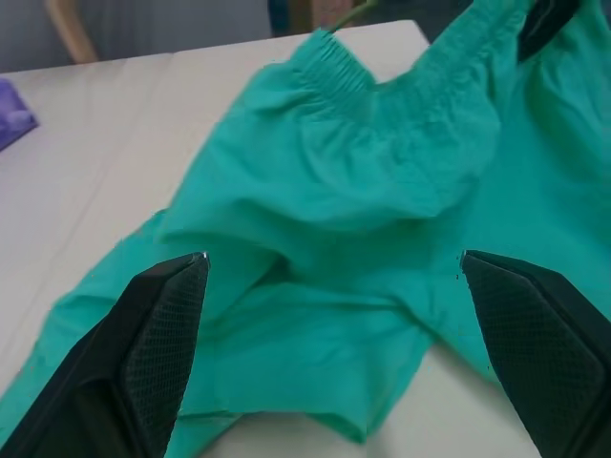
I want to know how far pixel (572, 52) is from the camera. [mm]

It's roughly 209 mm from the lens.

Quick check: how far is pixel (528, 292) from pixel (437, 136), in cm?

About 12.4 cm.

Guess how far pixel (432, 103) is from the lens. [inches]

Its depth is about 7.3 in.

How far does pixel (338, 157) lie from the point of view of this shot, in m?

Estimated at 0.169 m.

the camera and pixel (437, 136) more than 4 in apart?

yes

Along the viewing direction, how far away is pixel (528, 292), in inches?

That's 3.0 in.

